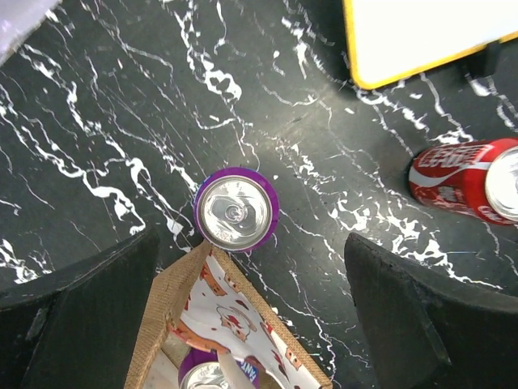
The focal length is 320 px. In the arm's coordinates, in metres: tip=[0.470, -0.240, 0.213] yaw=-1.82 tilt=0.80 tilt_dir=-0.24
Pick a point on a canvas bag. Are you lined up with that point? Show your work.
Canvas bag: at (202, 300)
Where the gripper would land if lowered straight down: (251, 215)
Gap right in the image ≈ -0.039 m
Gap up in the image ≈ -0.072 m
Image right, in the arm's axes = (cos(yaw), sin(yaw)) = (cos(-1.82), sin(-1.82)) = (-0.247, -0.969)
Image up, in the arm's axes = (-sin(yaw), cos(yaw)) = (0.969, -0.247)
Move = gap right * image right + gap up * image up = -0.039 * (-0.247, -0.969) + (-0.072) * (0.969, -0.247) = (-0.060, 0.056) m
Target = tip + move = (0.470, -0.240) + (-0.060, 0.056) = (0.410, -0.184) m
Distance to move = sqrt((-0.060)^2 + 0.056^2) = 0.082 m
Lined up (within 0.02 m)? 0.082 >= 0.02, so no
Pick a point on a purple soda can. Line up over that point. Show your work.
Purple soda can: at (236, 203)
Where the gripper would land if lowered straight down: (251, 215)
Gap right in the image ≈ -0.010 m
Gap up in the image ≈ 0.009 m
Image right, in the arm's axes = (cos(yaw), sin(yaw)) = (cos(-1.82), sin(-1.82)) = (-0.247, -0.969)
Image up, in the arm's axes = (-sin(yaw), cos(yaw)) = (0.969, -0.247)
Move = gap right * image right + gap up * image up = -0.010 * (-0.247, -0.969) + 0.009 * (0.969, -0.247) = (0.011, 0.007) m
Target = tip + move = (0.470, -0.240) + (0.011, 0.007) = (0.481, -0.233) m
Distance to move = sqrt(0.011^2 + 0.007^2) = 0.013 m
Already lined up (within 0.02 m)? 0.013 < 0.02, so yes
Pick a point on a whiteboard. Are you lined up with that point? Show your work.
Whiteboard: at (398, 38)
Where the gripper would land if lowered straight down: (251, 215)
Gap right in the image ≈ 0.126 m
Gap up in the image ≈ 0.148 m
Image right, in the arm's axes = (cos(yaw), sin(yaw)) = (cos(-1.82), sin(-1.82)) = (-0.247, -0.969)
Image up, in the arm's axes = (-sin(yaw), cos(yaw)) = (0.969, -0.247)
Move = gap right * image right + gap up * image up = 0.126 * (-0.247, -0.969) + 0.148 * (0.969, -0.247) = (0.112, -0.159) m
Target = tip + move = (0.470, -0.240) + (0.112, -0.159) = (0.582, -0.399) m
Distance to move = sqrt(0.112^2 + (-0.159)^2) = 0.194 m
Lined up (within 0.02 m)? 0.194 >= 0.02, so no
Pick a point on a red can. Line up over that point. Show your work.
Red can: at (468, 178)
Where the gripper would land if lowered straight down: (251, 215)
Gap right in the image ≈ 0.160 m
Gap up in the image ≈ 0.027 m
Image right, in the arm's axes = (cos(yaw), sin(yaw)) = (cos(-1.82), sin(-1.82)) = (-0.247, -0.969)
Image up, in the arm's axes = (-sin(yaw), cos(yaw)) = (0.969, -0.247)
Move = gap right * image right + gap up * image up = 0.160 * (-0.247, -0.969) + 0.027 * (0.969, -0.247) = (-0.013, -0.162) m
Target = tip + move = (0.470, -0.240) + (-0.013, -0.162) = (0.457, -0.402) m
Distance to move = sqrt((-0.013)^2 + (-0.162)^2) = 0.163 m
Already lined up (within 0.02 m)? 0.163 >= 0.02, so no
